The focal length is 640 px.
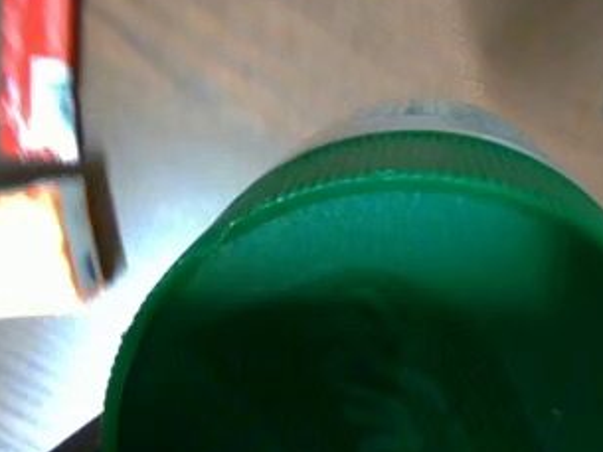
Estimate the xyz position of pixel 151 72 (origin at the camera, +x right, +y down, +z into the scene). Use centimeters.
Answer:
(-6.4, -6.8, 29.0)

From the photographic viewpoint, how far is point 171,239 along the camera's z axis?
11.79 inches

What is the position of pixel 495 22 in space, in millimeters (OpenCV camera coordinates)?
(84, -88, 265)

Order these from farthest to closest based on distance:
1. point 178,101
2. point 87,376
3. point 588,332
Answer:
point 87,376, point 178,101, point 588,332

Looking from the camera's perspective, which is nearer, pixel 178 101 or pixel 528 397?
pixel 528 397

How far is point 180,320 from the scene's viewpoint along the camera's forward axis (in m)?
0.069

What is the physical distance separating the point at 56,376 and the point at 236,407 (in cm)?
27.2

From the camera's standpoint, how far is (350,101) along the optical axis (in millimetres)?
279

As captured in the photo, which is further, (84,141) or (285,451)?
(84,141)

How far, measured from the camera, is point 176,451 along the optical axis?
7.3 cm

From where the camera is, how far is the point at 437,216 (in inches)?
2.37

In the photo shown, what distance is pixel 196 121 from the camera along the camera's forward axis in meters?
0.290

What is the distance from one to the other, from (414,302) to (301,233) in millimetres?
13

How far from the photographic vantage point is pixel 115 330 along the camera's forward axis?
0.310 m

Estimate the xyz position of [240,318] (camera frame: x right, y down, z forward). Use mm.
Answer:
(-6, 9, 68)

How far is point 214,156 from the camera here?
0.291 metres

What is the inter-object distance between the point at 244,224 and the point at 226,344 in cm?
1.3

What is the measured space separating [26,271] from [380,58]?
0.170 meters

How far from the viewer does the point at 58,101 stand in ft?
0.948

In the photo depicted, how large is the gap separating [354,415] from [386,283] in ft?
0.049

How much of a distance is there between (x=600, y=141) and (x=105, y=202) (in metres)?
0.221

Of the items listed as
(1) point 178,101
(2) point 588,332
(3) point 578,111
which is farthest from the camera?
(1) point 178,101

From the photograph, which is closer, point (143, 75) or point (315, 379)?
point (315, 379)
